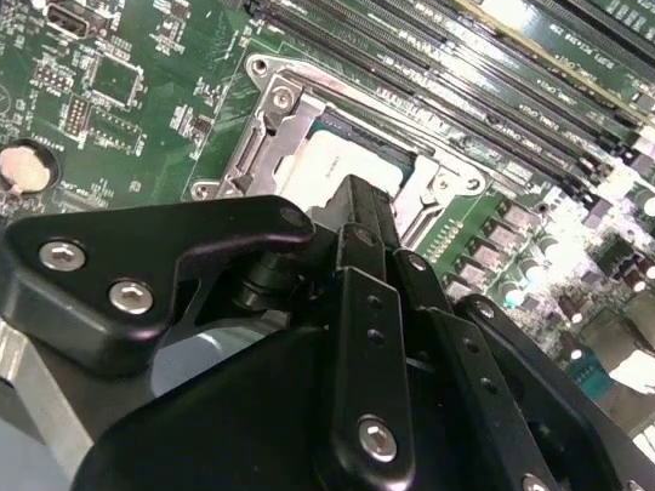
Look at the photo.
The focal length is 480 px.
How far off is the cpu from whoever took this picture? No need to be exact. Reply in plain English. I'd estimate 7 inches.
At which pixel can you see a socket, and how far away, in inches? 258,124, 7 inches
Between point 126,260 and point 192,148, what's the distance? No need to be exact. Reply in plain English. approx 5 inches
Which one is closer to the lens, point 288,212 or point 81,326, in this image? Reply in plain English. point 81,326
